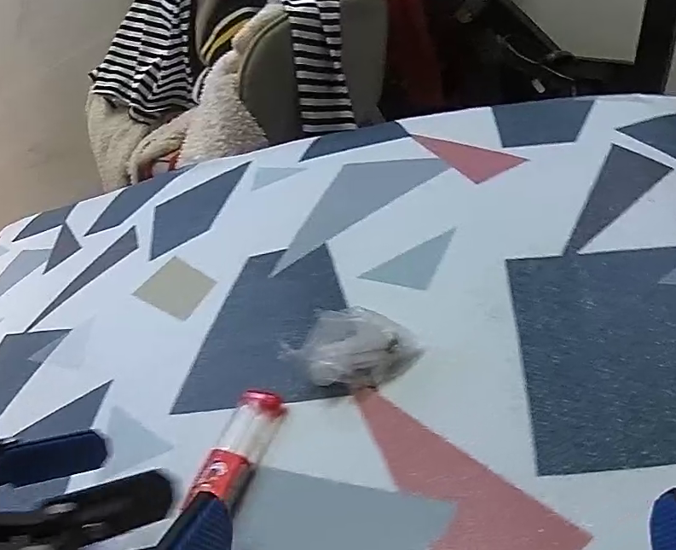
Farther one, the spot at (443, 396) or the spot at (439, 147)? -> spot at (439, 147)
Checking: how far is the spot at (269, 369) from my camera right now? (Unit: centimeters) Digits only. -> 27.2
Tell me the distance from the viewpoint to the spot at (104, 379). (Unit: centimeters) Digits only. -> 31.8
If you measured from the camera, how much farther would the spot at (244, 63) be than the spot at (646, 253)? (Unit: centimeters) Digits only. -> 40.6
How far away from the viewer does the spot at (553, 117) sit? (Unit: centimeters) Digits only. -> 42.9
